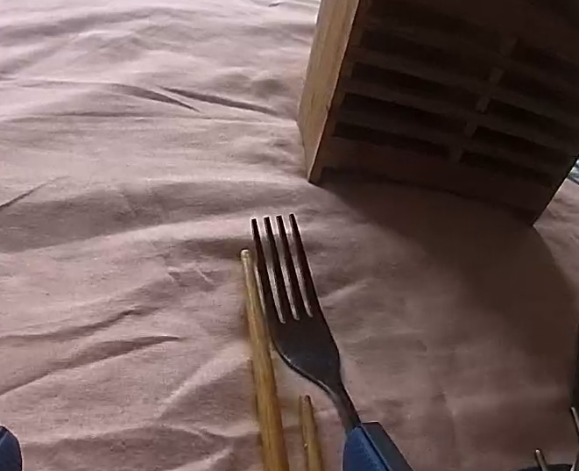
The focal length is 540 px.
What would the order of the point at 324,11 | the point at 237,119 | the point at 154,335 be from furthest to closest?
the point at 237,119, the point at 324,11, the point at 154,335

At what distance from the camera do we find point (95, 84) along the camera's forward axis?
273 millimetres

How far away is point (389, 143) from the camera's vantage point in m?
0.252

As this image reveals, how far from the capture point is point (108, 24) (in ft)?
1.072

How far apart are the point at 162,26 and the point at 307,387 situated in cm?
26.5

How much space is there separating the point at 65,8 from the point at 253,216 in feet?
0.761

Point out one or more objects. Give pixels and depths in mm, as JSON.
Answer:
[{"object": "fork", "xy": [296, 303], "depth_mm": 203}, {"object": "wooden chopsticks", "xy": [278, 443], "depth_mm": 157}, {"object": "wooden holder", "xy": [458, 66], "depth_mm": 223}]

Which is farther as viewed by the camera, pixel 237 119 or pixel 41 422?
pixel 237 119

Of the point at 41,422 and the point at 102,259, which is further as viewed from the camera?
the point at 102,259

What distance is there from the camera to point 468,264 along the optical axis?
245mm

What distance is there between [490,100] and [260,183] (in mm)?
116

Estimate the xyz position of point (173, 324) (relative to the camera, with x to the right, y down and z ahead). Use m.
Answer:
(-0.039, 0.030, 0.180)

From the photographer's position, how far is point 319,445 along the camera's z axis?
163mm

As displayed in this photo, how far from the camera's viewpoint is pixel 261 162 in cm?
26.0

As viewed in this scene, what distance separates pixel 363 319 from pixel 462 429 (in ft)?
0.186

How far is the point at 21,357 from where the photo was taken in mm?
152

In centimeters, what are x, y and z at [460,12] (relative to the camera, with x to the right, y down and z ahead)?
(7.4, -9.1, 20.3)

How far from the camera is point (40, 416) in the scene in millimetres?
141
